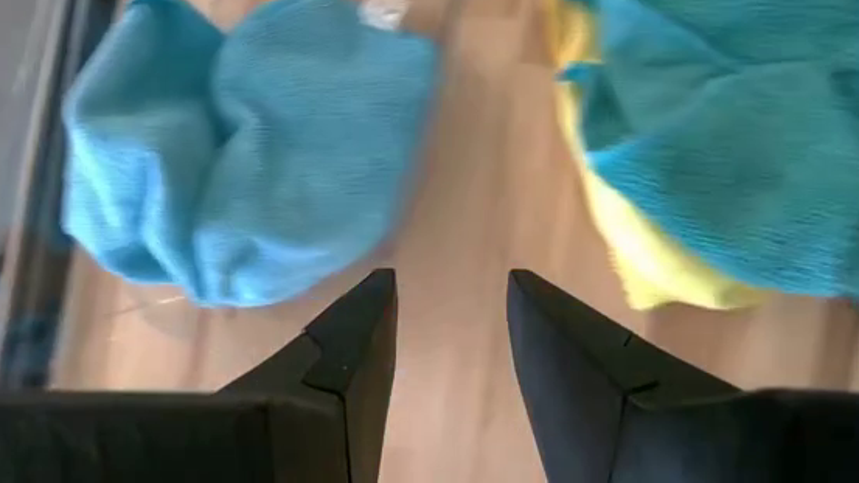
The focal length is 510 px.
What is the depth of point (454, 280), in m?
0.250
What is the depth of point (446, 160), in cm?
25.4
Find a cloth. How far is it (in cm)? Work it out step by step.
Location: (244, 128)
Edge pixels: (70, 141), (419, 145)
Apparent size = √((419 - 70)² + (145 - 141)²) = 349 px
True size ≈ 14.5 cm
Depth = focal length · true size / apparent size = 510 · 14.5 / 349 = 21.2 cm
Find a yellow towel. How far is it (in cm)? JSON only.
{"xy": [665, 275], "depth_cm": 21.1}
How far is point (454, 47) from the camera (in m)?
0.255
